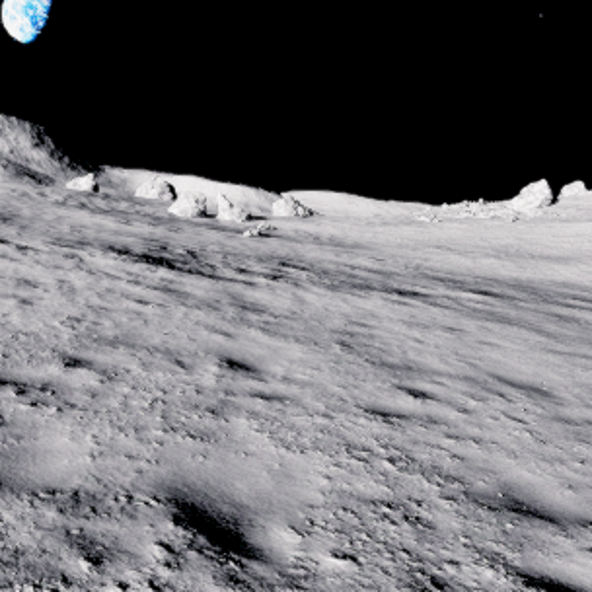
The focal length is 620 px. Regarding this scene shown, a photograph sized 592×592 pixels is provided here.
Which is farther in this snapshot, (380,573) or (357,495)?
(357,495)

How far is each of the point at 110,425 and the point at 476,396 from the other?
4582 millimetres

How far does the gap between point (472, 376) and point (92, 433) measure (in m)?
5.47

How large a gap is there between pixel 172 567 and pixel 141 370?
398cm

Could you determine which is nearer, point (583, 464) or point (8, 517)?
point (8, 517)

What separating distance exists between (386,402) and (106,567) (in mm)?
4239

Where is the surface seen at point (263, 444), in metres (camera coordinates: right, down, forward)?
(-0.25, 1.35, 5.85)

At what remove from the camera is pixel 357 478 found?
535 cm

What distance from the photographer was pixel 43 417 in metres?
5.98

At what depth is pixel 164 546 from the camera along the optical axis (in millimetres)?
4125

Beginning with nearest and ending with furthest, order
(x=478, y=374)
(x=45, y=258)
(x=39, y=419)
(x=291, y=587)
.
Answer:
1. (x=291, y=587)
2. (x=39, y=419)
3. (x=478, y=374)
4. (x=45, y=258)

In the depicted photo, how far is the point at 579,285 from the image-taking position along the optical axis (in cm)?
2457

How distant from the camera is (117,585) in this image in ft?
12.2

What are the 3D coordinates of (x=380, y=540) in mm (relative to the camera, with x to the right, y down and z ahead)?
(615, 1691, 4401)

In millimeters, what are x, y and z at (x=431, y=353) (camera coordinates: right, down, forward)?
(2304, 948, 10276)

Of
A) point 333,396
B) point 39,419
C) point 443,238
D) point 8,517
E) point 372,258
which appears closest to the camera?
point 8,517

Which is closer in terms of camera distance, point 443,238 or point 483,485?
point 483,485

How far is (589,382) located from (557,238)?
112 feet

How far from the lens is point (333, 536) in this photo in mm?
4401

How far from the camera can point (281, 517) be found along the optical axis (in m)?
4.60

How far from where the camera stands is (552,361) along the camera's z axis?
10.6 m

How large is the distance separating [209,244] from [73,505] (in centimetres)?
2344

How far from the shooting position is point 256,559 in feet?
13.3
